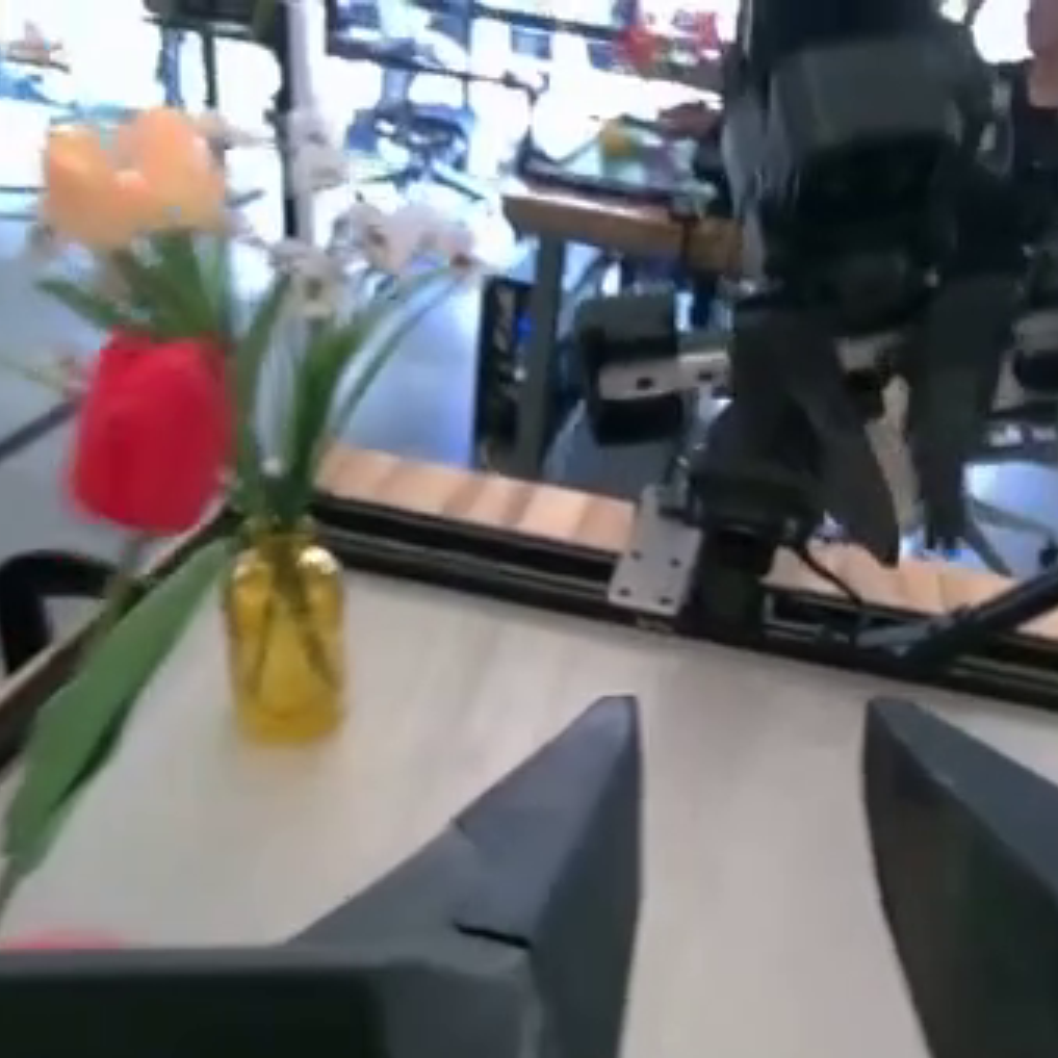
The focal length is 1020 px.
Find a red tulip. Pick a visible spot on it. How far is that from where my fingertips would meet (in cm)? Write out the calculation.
Where the fingertips would meet: at (752, 749), depth ≈ 11.0 cm
Red tulip: at (154, 438), depth ≈ 22.2 cm
Ahead = object depth − fingertip depth = 22.2 − 11.0 = 11.2 cm
Right of the fingertips ≈ -12.1 cm
Down from the fingertips ≈ -4.9 cm
Total distance = √(ahead² + right² + down²) = √(11.2² + (-12.1)² + (-4.9)²) = 17.2 cm
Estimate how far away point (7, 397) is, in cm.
264.8
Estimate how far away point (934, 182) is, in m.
0.30
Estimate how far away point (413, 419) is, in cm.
290.9
